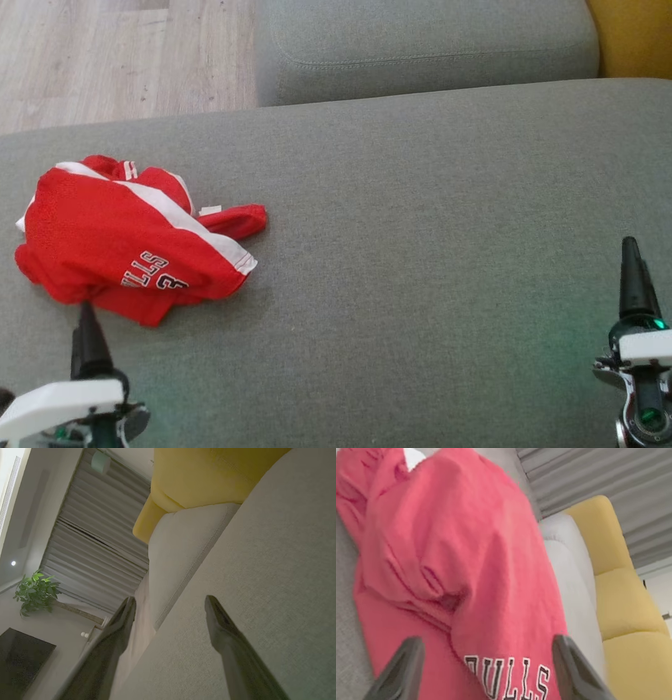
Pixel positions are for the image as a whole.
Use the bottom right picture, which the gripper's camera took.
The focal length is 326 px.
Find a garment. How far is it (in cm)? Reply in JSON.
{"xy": [459, 585], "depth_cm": 14.1}
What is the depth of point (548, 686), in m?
0.179
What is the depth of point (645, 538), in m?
3.365
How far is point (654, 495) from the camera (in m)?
3.191
